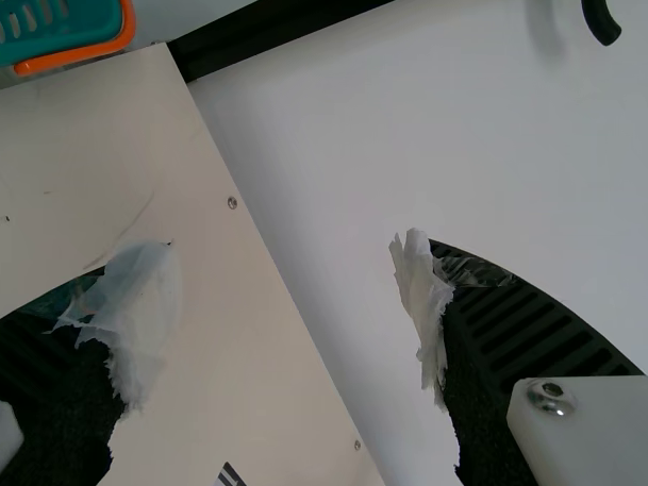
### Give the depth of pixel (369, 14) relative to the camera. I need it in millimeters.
331mm

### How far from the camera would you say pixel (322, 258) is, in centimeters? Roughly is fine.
50cm

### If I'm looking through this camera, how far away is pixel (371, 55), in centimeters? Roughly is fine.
35cm

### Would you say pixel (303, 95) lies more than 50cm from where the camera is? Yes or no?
No

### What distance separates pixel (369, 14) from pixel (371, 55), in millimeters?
32mm

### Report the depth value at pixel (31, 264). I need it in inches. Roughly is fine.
10in

